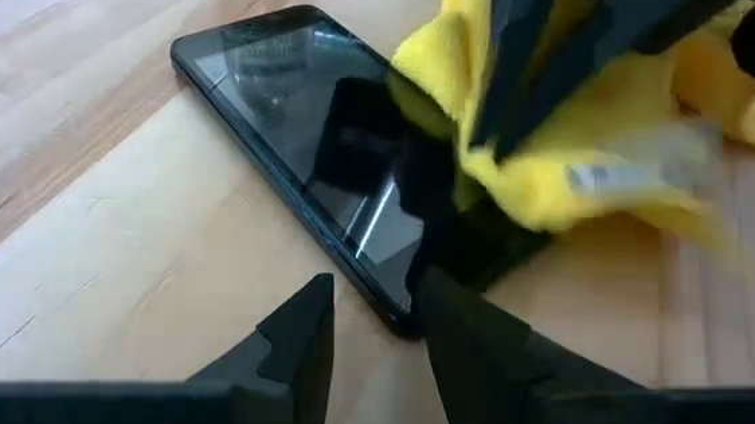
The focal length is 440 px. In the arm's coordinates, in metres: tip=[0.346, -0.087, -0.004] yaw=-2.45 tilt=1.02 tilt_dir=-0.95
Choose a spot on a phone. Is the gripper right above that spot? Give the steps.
Phone: at (313, 99)
Where the gripper would land: (376, 301)
Error right in the image ≈ -0.020 m
Error up in the image ≈ 0.081 m
Image right, in the arm's axes = (cos(yaw), sin(yaw)) = (cos(-2.45), sin(-2.45)) = (-0.770, -0.638)
Image up, in the arm's axes = (-sin(yaw), cos(yaw)) = (0.638, -0.770)
Move = error right × image right + error up × image up = -0.020 × (-0.770, -0.638) + 0.081 × (0.638, -0.770) = (0.067, -0.050) m
New position = tip + move = (0.346, -0.087) + (0.067, -0.050) = (0.413, -0.137) m
Length of the move = √(0.067² + (-0.050)²) = 0.084 m
Lined up (within 0.02 m)? 0.084 ≥ 0.02, so no
